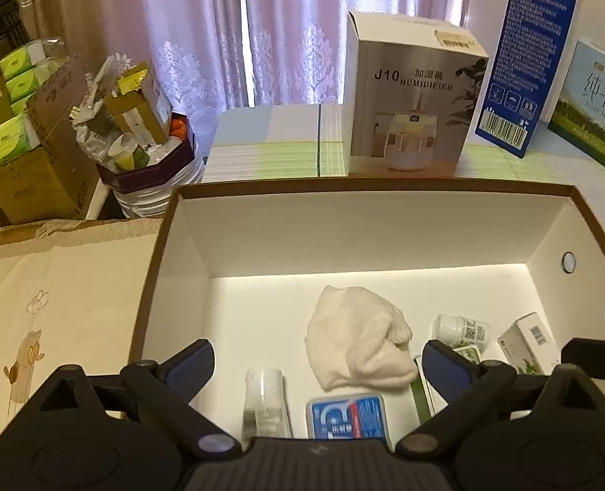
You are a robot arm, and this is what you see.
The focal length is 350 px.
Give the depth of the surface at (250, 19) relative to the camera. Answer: ~43.2 inches
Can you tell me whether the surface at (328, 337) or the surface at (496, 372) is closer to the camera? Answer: the surface at (496, 372)
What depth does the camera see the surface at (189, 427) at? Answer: ~2.5 inches
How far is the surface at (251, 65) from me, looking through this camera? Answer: ~48.7 inches
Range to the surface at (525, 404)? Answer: ~2.9 inches
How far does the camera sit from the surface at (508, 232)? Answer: ~11.1 inches
